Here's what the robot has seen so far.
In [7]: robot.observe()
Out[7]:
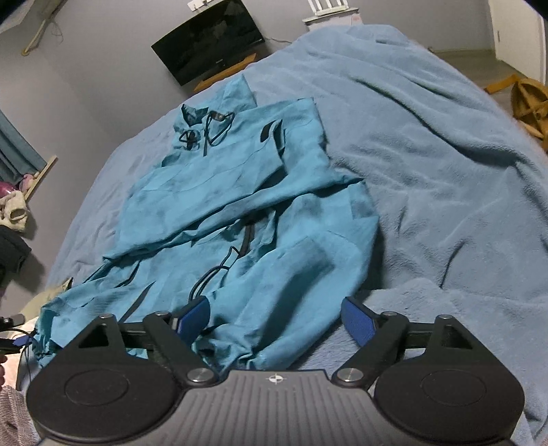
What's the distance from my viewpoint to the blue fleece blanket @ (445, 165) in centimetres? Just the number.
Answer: 34.0
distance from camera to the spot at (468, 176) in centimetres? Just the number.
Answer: 30.9
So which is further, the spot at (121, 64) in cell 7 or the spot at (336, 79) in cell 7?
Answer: spot at (121, 64) in cell 7
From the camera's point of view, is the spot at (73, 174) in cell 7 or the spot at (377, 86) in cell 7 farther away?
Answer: spot at (73, 174) in cell 7
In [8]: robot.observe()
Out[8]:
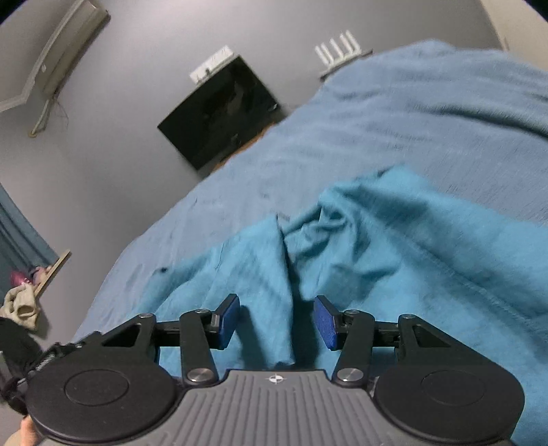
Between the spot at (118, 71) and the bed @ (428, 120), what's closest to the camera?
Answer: bed @ (428, 120)
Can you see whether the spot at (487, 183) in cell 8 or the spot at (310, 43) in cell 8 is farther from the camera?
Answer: spot at (310, 43) in cell 8
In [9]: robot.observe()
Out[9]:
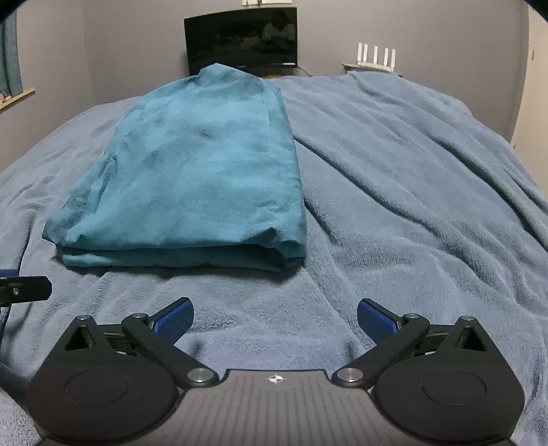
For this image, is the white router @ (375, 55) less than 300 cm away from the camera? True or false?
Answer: true
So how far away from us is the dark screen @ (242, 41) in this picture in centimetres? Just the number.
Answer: 129.1
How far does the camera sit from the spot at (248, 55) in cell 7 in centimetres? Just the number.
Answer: 162.6
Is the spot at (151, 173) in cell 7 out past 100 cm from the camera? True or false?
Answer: false
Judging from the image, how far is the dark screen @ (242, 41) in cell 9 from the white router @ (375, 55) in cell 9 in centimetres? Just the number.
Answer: 92.8
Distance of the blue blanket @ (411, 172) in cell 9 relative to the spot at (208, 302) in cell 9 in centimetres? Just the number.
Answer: 38.1
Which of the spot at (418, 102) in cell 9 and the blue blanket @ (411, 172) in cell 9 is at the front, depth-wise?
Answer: blue blanket @ (411, 172) in cell 9
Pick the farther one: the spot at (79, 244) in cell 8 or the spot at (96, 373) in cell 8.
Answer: spot at (79, 244) in cell 8
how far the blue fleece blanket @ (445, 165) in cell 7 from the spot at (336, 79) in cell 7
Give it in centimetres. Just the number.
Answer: 42.8
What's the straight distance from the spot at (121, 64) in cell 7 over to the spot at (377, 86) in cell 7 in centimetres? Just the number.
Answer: 230.7
